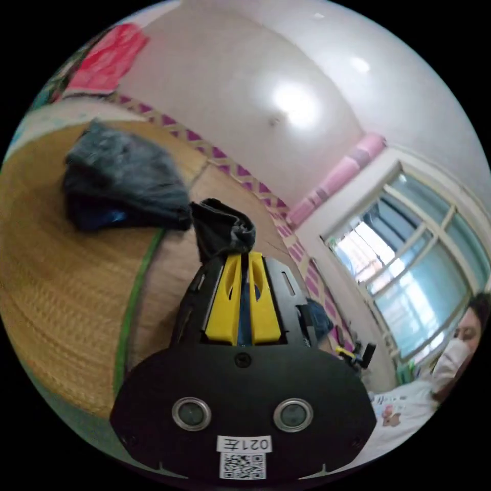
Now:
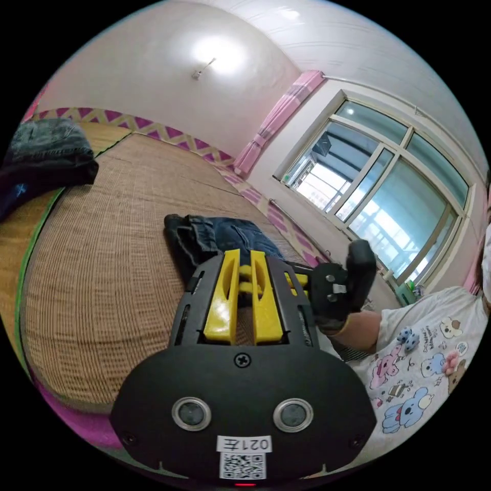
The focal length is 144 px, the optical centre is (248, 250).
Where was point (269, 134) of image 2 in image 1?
[325, 194]
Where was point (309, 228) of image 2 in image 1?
[339, 294]
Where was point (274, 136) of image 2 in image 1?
[329, 197]
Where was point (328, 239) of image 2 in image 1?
[353, 309]
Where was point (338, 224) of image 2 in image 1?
[366, 297]
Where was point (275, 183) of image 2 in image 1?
[320, 244]
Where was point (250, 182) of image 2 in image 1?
[298, 235]
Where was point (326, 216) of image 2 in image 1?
[357, 287]
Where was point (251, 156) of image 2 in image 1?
[305, 210]
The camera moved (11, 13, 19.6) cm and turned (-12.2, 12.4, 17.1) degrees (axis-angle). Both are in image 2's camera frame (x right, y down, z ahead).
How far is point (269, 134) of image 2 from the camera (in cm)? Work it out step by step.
In image 1: (325, 194)
Lens distortion: too large to triangulate
Depth by eye: about 156.2 cm
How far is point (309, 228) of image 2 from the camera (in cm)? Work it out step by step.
In image 1: (339, 294)
Lens distortion: too large to triangulate
Depth by eye: about 138.9 cm
